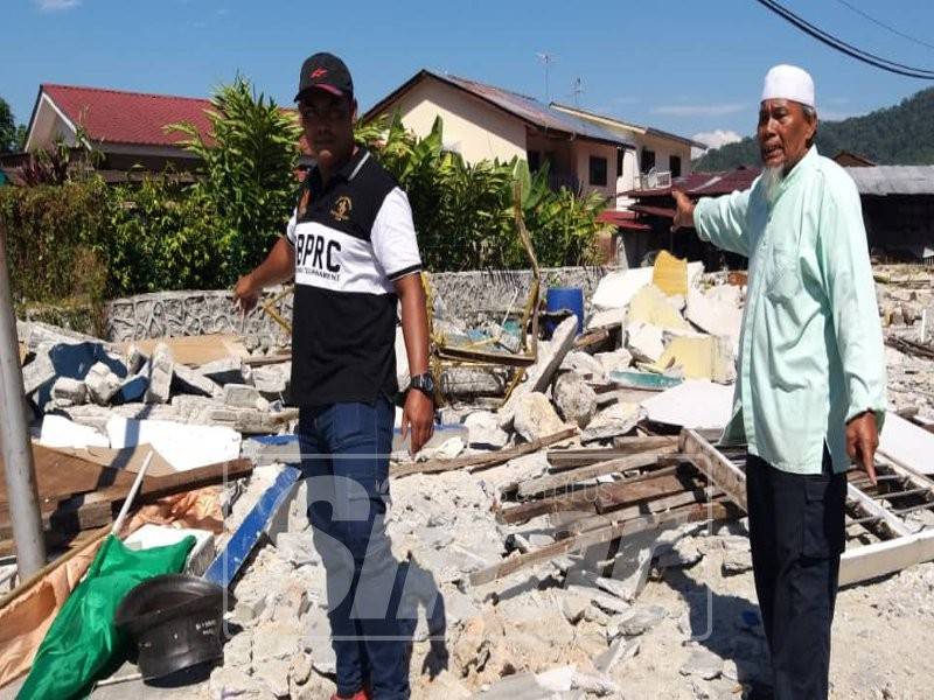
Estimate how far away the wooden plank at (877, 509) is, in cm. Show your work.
Edges: (847, 490), (912, 534)
Real size ≈ 41.5 cm
Size in pixels = √((912 − 847)² + (534 − 490)²) = 78 px
Focal length ≈ 790 px
Depth = focal length × real size / size in pixels = 790 × 41.5 / 78 = 420.3 cm
